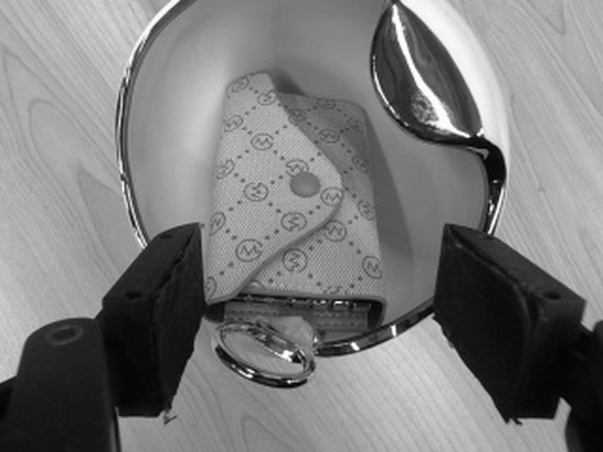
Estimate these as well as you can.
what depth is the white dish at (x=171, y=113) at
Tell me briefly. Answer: 6.3 in from the camera.
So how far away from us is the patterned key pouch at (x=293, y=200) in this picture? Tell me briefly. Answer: 5.6 in, roughly.
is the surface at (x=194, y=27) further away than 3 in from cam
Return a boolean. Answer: True
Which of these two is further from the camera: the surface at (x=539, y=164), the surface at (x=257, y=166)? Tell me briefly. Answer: the surface at (x=539, y=164)
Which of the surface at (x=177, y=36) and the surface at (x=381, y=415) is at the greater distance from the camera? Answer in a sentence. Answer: It's the surface at (x=381, y=415).
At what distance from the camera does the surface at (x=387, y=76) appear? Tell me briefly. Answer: About 4.3 in from the camera.
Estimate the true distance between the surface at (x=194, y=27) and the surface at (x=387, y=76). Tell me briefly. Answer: Somewhere around 3.0 in.
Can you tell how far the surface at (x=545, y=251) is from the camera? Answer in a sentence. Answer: It's roughly 9.6 in from the lens.
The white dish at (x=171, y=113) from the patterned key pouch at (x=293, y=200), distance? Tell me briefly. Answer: approx 2.4 in
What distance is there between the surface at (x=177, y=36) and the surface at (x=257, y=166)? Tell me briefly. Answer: Best guess: 2.1 in.
